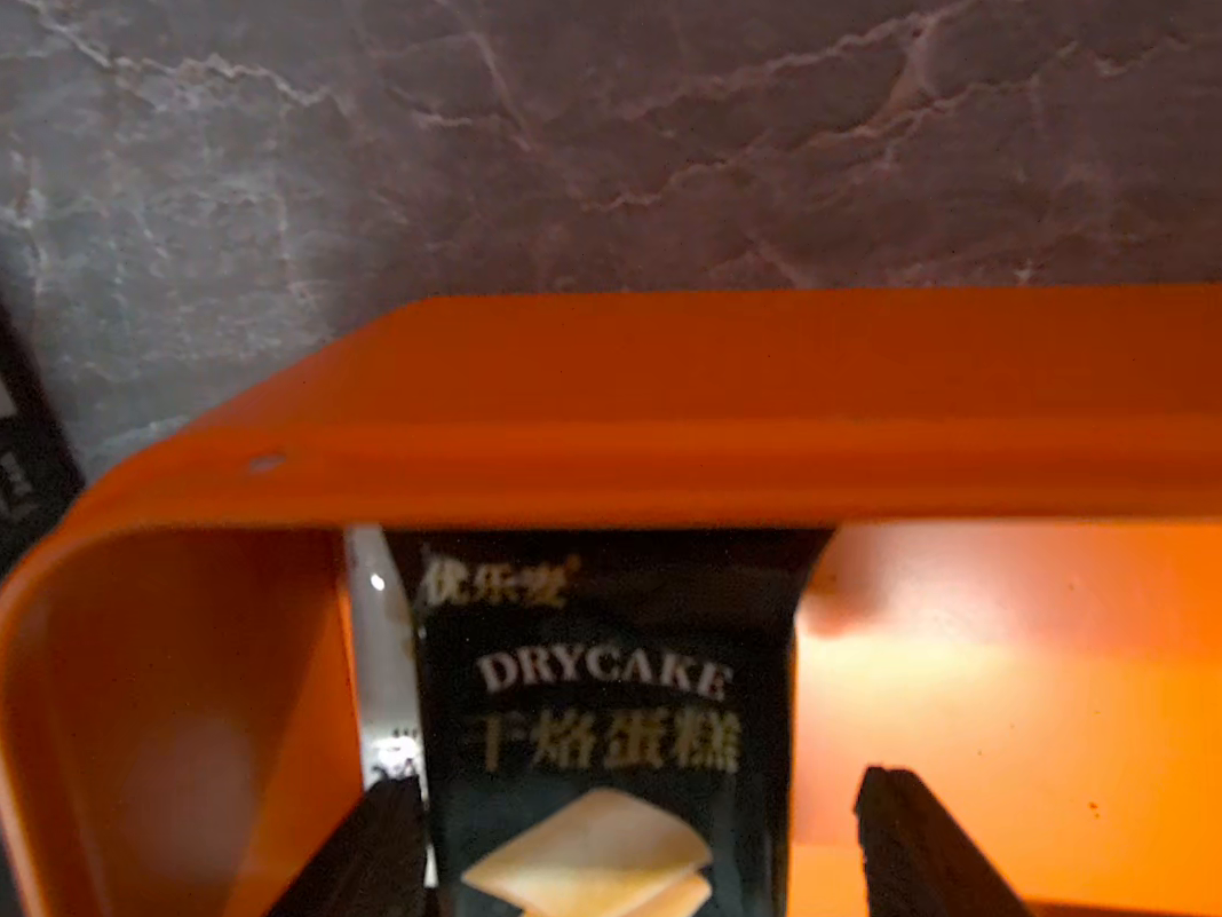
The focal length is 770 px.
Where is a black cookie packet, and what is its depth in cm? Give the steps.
Pixel: (602, 649)
Edge pixels: (427, 775), (789, 772)
Size in pixels = √((789 - 427)² + (775 - 772)²) = 362 px
Physical size ≈ 3.7 cm
Depth = focal length × physical size / size in pixels = 770 × 3.7 / 362 = 7.9 cm
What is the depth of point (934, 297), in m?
0.097
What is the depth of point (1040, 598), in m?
0.110
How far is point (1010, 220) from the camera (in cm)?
10.0
